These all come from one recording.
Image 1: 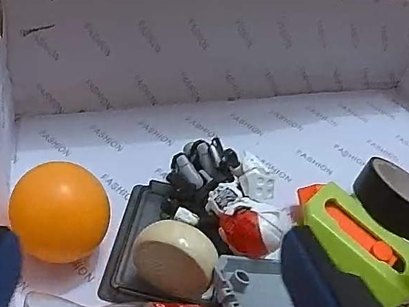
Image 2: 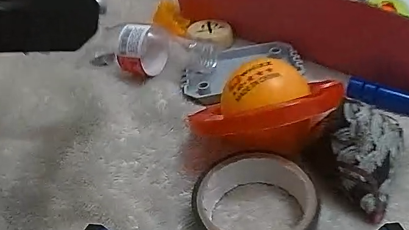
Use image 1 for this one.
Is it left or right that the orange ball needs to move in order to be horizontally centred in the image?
Right
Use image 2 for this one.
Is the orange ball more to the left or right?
Right
